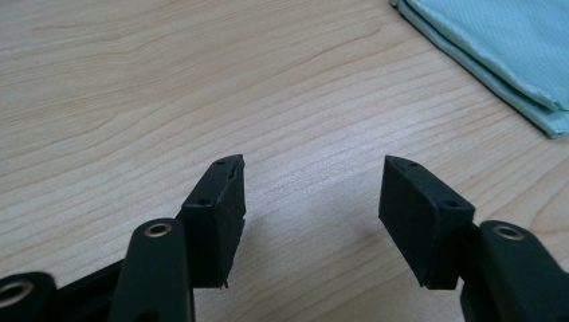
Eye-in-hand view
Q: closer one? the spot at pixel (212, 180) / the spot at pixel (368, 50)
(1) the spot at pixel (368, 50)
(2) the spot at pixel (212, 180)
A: (2)
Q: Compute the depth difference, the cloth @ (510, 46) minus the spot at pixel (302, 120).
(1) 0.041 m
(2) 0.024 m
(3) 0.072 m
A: (2)
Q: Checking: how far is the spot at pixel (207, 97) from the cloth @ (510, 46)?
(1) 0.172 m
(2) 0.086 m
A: (1)
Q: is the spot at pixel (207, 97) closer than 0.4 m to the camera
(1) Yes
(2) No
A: (1)
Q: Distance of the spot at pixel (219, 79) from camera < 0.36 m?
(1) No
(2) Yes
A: (2)
